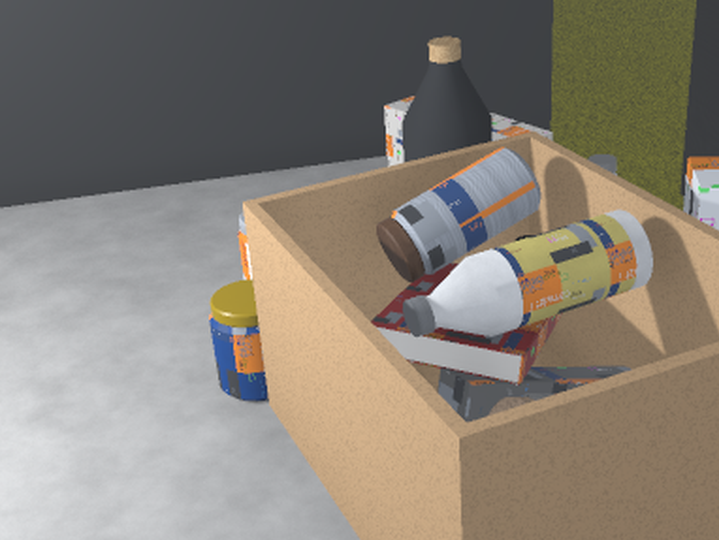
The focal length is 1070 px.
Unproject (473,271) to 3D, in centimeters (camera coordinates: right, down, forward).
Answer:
(8.7, 0.2, 82.6)

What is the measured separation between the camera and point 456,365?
0.849 m

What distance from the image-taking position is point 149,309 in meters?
1.250

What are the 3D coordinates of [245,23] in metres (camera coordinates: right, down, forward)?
(-0.159, -0.341, 1.498)

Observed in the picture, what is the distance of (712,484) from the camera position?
742mm

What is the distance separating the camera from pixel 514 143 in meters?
1.040

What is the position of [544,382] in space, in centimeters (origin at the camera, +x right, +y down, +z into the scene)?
(14.5, 8.9, 84.8)

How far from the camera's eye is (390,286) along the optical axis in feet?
3.436

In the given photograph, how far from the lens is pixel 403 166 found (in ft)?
3.287

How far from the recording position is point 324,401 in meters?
0.872

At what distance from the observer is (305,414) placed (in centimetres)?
93.8

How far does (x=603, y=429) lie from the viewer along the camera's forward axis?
675 mm
